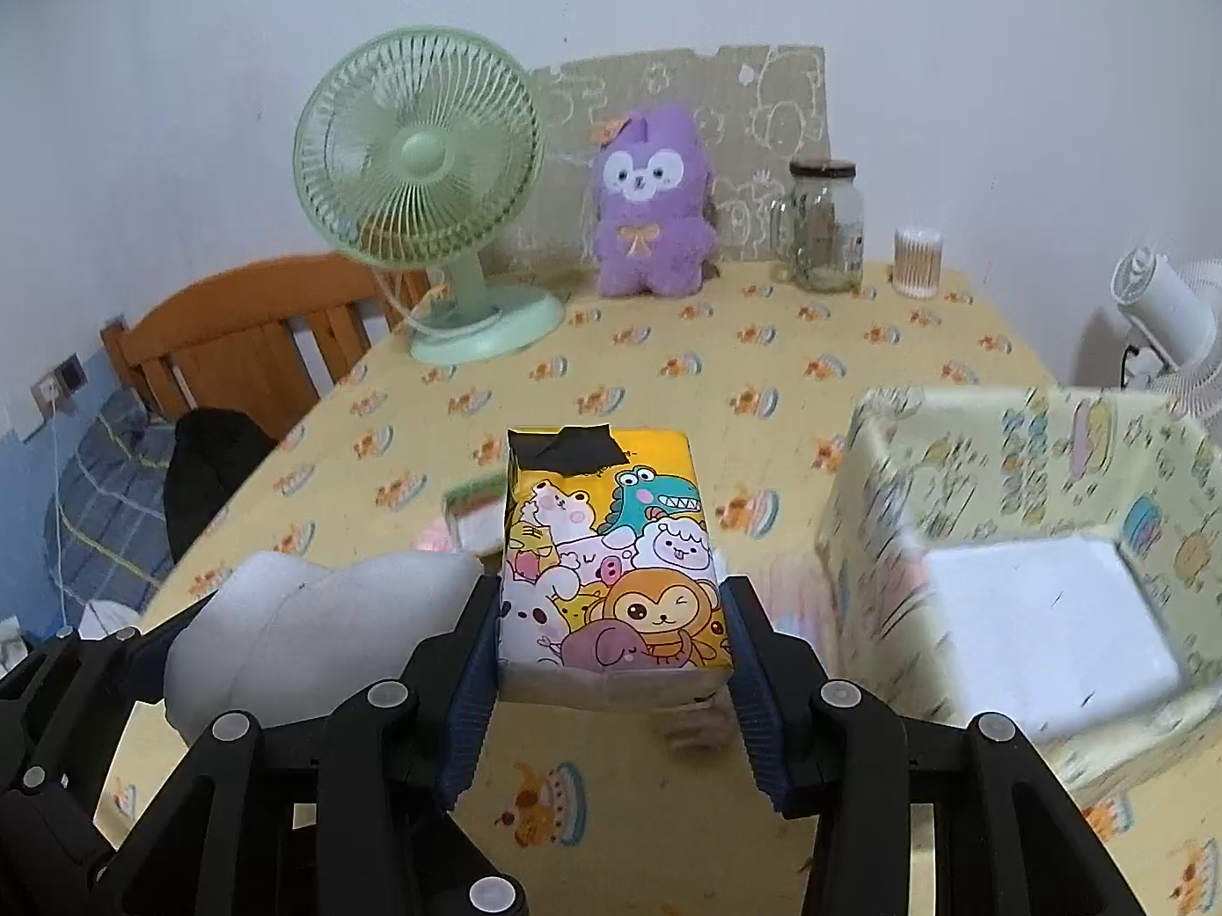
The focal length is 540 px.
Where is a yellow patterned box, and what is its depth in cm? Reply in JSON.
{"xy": [609, 611], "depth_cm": 10.6}
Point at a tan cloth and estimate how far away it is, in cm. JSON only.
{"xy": [628, 842], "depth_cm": 16.2}
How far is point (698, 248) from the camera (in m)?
0.541
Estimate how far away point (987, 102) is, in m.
0.437
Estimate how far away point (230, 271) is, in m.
0.720
